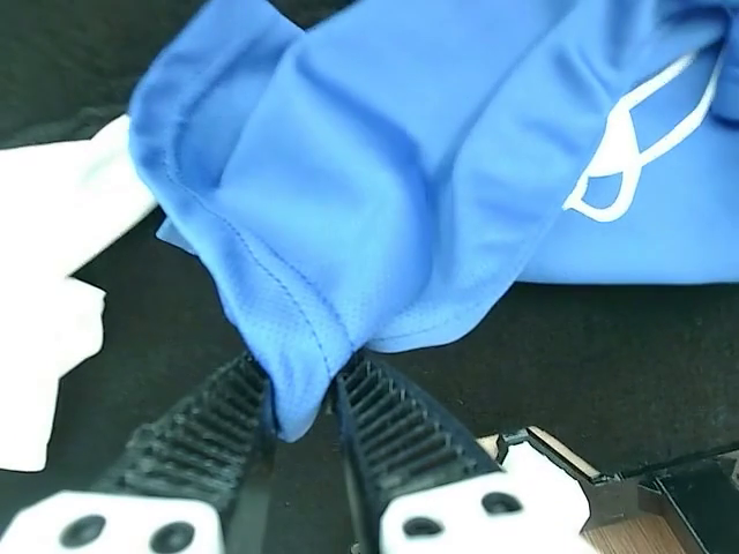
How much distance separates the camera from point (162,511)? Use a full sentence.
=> Measured from the camera, point (162,511) is 7.4 centimeters away.
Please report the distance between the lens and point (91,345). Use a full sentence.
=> The camera is separated from point (91,345) by 23.5 centimeters.
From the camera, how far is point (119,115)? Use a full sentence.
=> Point (119,115) lies at roughly 20.0 centimeters from the camera.
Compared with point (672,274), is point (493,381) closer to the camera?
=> Nope.
